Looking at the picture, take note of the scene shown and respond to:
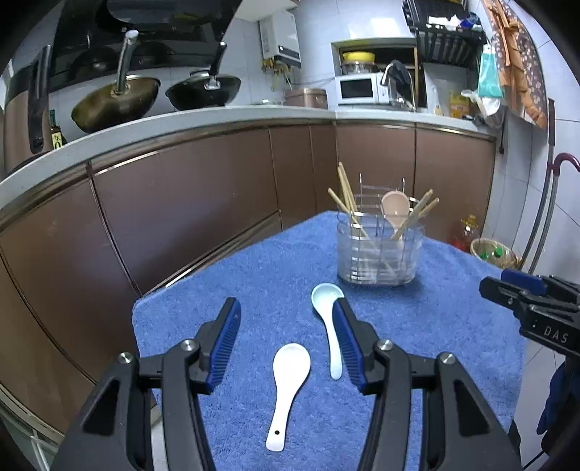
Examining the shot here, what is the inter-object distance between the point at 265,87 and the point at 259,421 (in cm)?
174.7

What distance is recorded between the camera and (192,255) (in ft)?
1.777

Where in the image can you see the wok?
(115, 100)

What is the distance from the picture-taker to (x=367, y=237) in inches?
12.36

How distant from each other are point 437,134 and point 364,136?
40.2 cm

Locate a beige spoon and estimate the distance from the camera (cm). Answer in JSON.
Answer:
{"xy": [395, 211], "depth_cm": 32.4}

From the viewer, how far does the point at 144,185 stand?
15.41 inches

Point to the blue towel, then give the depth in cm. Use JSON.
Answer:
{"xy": [298, 261], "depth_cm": 44.7}

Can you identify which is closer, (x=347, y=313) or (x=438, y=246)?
(x=347, y=313)

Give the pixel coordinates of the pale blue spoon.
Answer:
(327, 319)

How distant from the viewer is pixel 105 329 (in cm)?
34.7

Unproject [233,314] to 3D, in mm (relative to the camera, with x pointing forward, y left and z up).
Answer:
(104, 26, -35)

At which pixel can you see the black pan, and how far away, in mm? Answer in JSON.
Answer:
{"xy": [202, 91], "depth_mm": 630}

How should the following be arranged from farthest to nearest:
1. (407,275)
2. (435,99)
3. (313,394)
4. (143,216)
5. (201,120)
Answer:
(435,99) > (201,120) > (143,216) > (407,275) > (313,394)

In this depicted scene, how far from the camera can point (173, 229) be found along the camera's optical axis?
18.86 inches

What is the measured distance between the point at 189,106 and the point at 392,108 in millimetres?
1331

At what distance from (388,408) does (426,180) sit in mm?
1201

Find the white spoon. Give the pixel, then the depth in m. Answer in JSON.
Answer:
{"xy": [288, 384], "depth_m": 0.215}

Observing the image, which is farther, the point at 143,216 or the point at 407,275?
the point at 143,216

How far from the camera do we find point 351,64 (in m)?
1.253

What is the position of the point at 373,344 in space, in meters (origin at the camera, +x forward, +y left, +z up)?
(0.076, -0.034, -0.039)

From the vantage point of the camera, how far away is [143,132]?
348 millimetres

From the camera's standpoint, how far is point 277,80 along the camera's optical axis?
1382 mm
